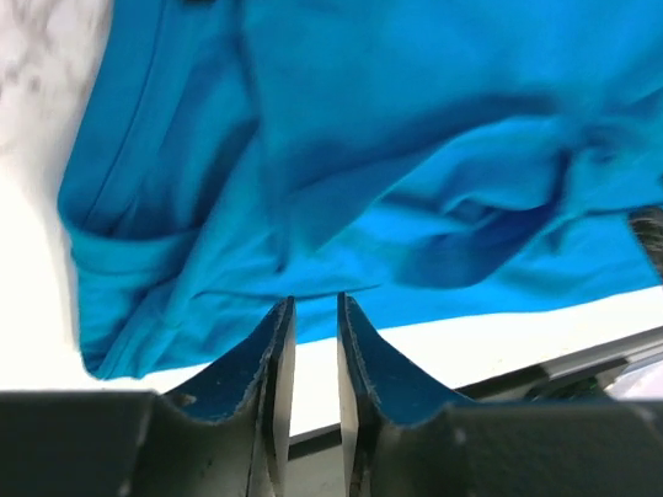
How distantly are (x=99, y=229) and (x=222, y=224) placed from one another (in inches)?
1.51

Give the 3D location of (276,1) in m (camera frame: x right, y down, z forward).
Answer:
(-0.015, -0.067, 0.129)

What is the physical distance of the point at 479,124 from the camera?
182 mm

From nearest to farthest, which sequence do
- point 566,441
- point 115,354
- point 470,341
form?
1. point 566,441
2. point 115,354
3. point 470,341

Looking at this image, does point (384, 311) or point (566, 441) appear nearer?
point (566, 441)

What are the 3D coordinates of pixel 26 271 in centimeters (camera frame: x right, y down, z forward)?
(-10.1, 0.8, 15.6)

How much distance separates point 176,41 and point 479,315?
0.263 m

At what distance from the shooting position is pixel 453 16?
158 mm

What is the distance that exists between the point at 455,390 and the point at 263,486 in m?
0.367

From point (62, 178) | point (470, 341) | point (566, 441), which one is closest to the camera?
point (566, 441)

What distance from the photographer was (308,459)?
0.369 meters

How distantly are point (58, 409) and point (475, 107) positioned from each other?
0.590 feet

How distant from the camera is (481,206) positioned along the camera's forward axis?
0.742 feet

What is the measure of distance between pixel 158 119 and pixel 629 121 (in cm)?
21.5

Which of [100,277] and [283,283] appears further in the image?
[283,283]

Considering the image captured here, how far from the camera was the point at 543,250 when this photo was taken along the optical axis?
275 millimetres

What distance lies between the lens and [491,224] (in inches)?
9.10

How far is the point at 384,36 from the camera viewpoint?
150mm

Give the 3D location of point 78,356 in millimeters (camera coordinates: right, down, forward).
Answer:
(-102, 44, 191)

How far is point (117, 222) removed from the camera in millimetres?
153

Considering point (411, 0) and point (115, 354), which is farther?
point (115, 354)

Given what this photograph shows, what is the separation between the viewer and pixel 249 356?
9.7cm

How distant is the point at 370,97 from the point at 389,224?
0.191ft
